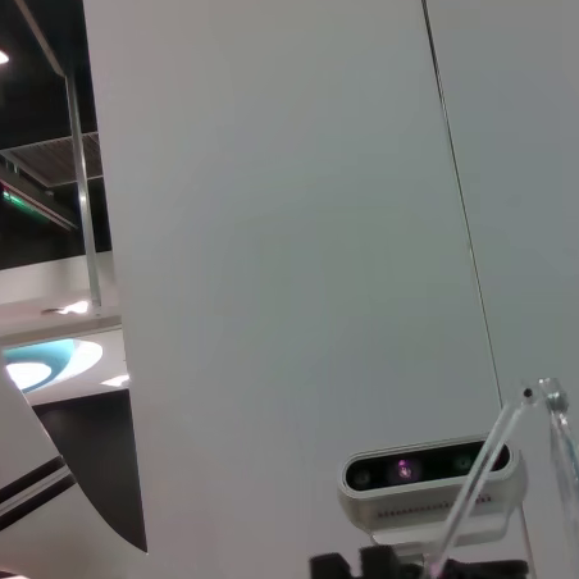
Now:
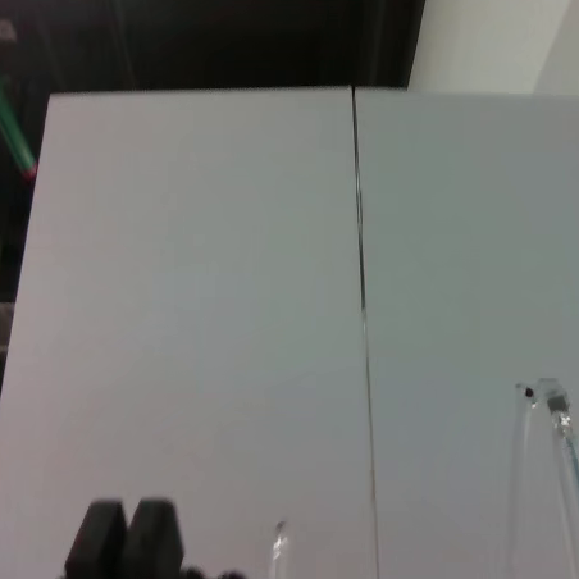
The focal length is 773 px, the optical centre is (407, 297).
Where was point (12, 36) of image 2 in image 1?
out of view
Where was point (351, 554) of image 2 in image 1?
[469, 350]
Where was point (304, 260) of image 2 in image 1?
[375, 65]
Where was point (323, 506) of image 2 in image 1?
[435, 311]
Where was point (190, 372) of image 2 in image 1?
[286, 200]
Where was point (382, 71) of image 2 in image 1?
out of view
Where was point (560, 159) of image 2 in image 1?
out of view
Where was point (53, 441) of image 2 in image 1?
[177, 284]
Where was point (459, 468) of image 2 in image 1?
[563, 257]
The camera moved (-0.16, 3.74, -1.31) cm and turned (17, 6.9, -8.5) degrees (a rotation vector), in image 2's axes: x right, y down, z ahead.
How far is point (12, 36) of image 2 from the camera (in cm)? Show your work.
Same point in image 1: out of view, so can't triangulate
Depth: about 342.9 cm
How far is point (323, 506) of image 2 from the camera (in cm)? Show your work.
Same point in image 1: (435, 311)
Lens distortion: small
Corrected for the turn = (435, 311) rotated by (-17, -6.9, 8.5) degrees = (320, 546)
Shift in y = 546 - 506 = 40 px
Pixels from centre = 546 - 297 = 249 px
Depth = (focal length * move down - pixels from centre * move ahead) / shift = (773 * 3.74 - 249 * (-1.31)) / 40 = (2891.02 - (-326.19)) / 40 = 3217.21 / 40 = 80.4 cm
